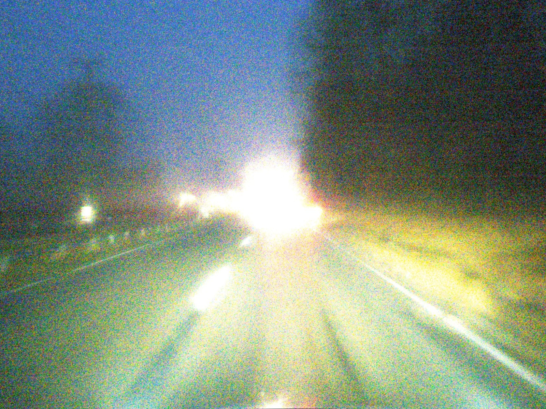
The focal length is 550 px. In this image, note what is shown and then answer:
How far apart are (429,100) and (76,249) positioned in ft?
65.3

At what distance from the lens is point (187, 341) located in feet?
21.0

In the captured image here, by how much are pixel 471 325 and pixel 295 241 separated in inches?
886

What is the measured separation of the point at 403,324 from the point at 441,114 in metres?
19.6

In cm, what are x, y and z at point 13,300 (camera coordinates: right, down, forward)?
(-463, 164, 1002)

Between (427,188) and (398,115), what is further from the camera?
(398,115)

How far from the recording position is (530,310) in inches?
297

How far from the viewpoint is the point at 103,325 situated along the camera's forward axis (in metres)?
7.05

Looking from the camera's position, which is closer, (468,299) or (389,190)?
(468,299)

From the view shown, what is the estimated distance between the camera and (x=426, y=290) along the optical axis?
9.91m

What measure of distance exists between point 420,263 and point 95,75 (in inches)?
635

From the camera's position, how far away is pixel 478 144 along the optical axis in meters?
18.9

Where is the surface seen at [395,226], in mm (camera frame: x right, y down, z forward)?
(5077, 866, 22645)

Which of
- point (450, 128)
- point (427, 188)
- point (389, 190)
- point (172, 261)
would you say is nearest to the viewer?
point (172, 261)

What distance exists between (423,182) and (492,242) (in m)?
12.2

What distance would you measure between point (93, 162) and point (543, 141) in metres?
16.7

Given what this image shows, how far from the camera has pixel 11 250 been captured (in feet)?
37.8

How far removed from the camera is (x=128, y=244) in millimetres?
19337

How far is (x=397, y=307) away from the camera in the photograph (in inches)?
323

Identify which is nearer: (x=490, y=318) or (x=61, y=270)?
(x=490, y=318)

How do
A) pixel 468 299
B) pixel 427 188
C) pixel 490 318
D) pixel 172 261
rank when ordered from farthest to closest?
pixel 427 188, pixel 172 261, pixel 468 299, pixel 490 318

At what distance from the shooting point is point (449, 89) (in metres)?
25.0

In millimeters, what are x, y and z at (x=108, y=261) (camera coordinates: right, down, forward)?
(-4588, 1531, 15573)
